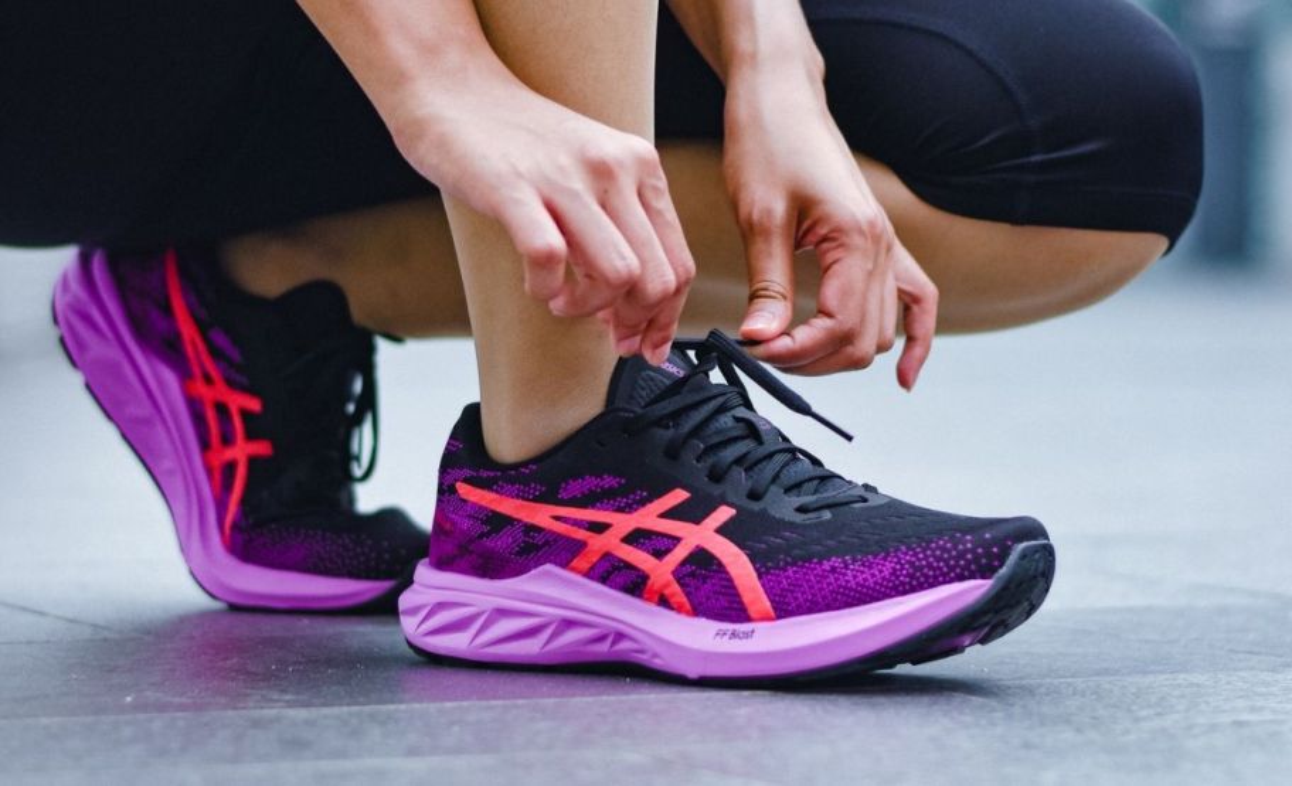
| the lavender midsole at column 650, row 629 real-world length (m) | 0.245 |
| the running shoe at column 706, row 547 real-world length (m) | 0.261 |
| longest extent of the rubber outsole at column 911, row 649 (m) | 0.251 |
